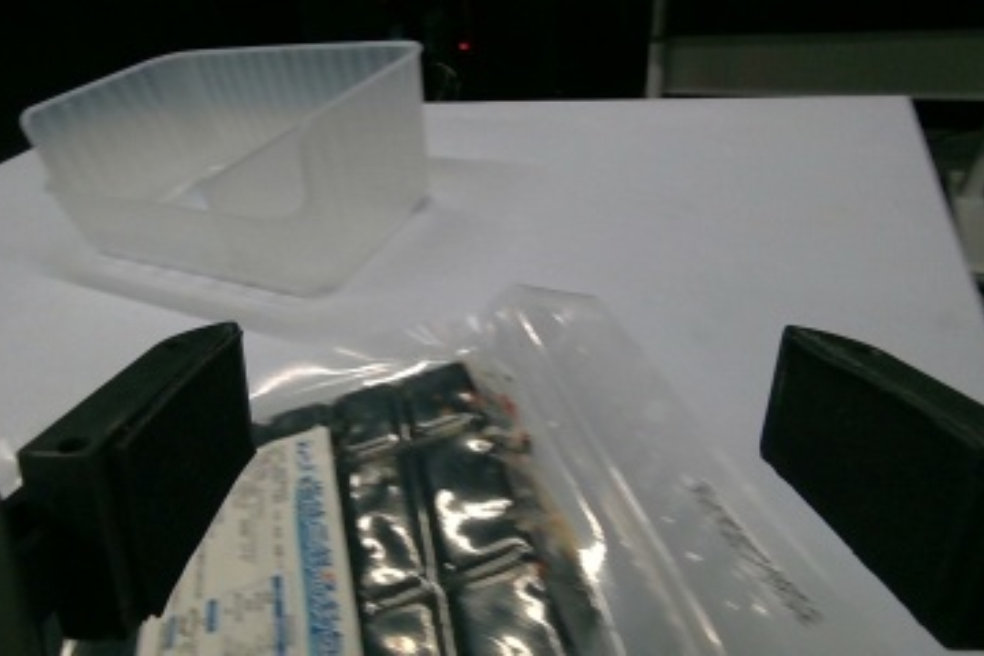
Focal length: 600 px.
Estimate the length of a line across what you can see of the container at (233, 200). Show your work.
Physical size: about 24.6 cm
Edges: (50, 181), (424, 164)
Size in the image = sqrt((424 - 50)^2 + (181 - 164)^2) = 374 px
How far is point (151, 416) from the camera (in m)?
0.067
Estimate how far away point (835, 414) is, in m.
0.081
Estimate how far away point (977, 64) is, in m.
1.256
